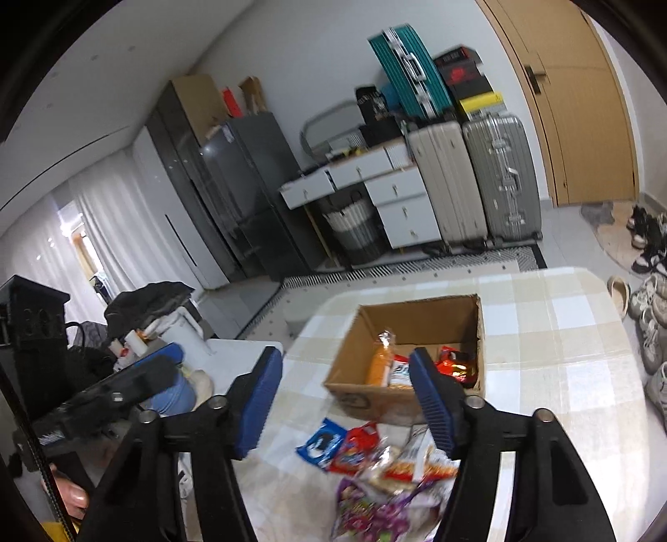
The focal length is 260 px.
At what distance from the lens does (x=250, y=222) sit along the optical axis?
200.5cm

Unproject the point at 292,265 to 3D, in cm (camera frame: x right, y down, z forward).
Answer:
(-43.8, -19.4, 211.5)

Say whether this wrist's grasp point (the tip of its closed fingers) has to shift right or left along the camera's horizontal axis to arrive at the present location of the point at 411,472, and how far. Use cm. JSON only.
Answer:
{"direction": "right", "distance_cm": 6.8}

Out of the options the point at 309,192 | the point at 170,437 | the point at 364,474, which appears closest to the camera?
the point at 170,437

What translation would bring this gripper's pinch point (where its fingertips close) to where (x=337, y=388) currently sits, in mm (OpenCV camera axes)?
(-10, 90, 179)

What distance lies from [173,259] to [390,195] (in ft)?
9.475

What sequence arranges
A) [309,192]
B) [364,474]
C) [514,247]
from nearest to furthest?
[364,474]
[514,247]
[309,192]

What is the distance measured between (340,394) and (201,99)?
8.833ft

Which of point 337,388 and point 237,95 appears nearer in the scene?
point 337,388

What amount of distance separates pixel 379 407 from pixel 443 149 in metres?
1.305

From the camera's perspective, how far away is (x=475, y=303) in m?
0.321

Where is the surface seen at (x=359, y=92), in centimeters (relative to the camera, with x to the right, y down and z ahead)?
(8.7, -112.8, 115.6)

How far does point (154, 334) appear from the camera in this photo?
1.020m

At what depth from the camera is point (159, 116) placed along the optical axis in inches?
64.75

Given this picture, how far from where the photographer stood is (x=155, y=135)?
1.807m

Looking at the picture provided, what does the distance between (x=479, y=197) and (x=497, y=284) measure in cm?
99.3

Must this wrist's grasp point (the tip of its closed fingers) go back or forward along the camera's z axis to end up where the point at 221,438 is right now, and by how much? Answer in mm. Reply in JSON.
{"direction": "back", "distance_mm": 67}

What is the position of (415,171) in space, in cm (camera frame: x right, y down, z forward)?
(39.3, -65.5, 128.3)

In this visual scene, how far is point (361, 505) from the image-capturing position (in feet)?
0.673

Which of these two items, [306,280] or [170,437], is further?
[306,280]

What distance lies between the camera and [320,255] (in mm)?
2112

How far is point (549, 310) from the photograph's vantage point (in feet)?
1.104

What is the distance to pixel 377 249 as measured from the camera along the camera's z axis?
5.918ft

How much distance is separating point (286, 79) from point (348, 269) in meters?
1.683

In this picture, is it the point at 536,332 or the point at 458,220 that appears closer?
the point at 536,332

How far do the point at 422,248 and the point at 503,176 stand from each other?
0.742 m

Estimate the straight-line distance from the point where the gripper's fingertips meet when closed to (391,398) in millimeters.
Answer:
181
